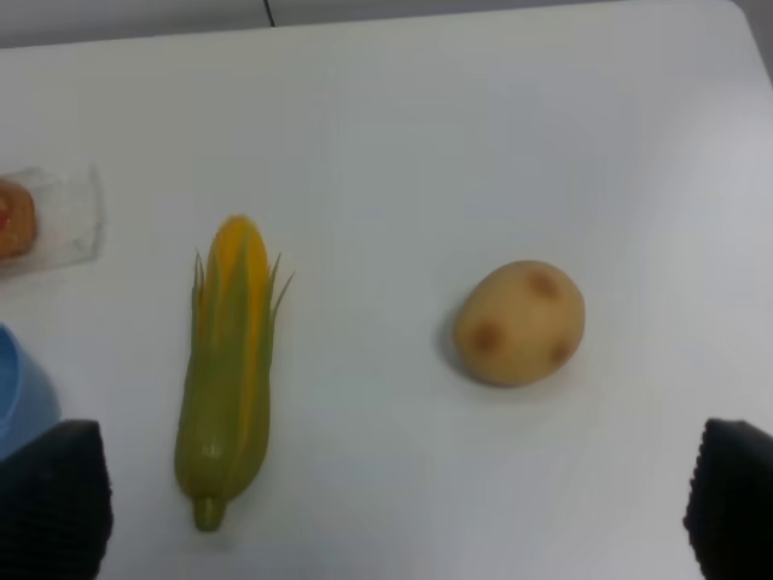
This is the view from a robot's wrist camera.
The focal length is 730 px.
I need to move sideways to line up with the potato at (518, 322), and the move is 67mm to the right.
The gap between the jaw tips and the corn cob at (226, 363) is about 297mm.
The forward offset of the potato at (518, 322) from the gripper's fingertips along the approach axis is 253mm.
